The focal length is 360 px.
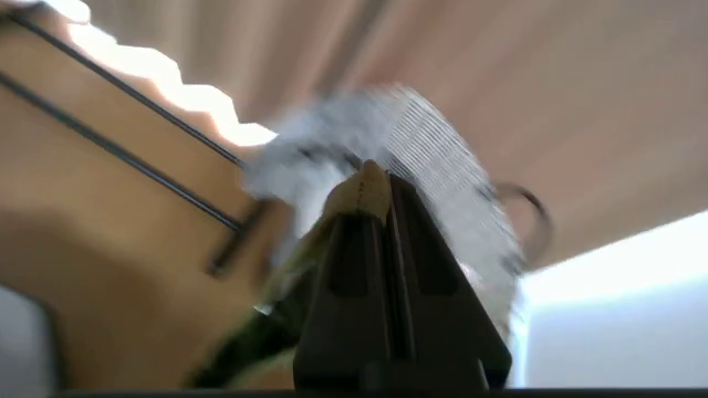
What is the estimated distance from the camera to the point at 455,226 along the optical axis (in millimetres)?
657

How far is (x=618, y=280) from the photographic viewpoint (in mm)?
816

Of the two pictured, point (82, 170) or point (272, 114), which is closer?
point (82, 170)

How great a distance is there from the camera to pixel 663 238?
2.505ft

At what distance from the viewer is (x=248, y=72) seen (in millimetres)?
870

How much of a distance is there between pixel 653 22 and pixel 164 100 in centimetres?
96.7

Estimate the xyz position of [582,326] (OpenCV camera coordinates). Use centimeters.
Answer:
(53.8, 29.4, 83.5)

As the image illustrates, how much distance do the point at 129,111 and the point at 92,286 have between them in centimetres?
38.8

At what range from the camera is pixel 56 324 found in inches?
23.67

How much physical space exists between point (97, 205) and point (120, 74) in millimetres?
324

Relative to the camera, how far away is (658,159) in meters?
0.673

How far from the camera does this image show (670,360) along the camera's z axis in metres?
0.655

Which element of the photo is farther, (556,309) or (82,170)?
(556,309)

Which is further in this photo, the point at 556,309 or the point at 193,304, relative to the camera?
the point at 556,309

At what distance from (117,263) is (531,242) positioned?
944 millimetres

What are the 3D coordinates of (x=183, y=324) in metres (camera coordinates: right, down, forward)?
(-0.322, 0.236, 0.685)

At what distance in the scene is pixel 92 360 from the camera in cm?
60.4

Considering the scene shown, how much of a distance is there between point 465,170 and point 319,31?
41.0cm

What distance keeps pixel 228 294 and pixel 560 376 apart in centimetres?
76.3

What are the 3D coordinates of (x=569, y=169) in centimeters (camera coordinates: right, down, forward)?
(46.8, -6.8, 77.2)

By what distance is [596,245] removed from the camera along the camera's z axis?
84.8 cm
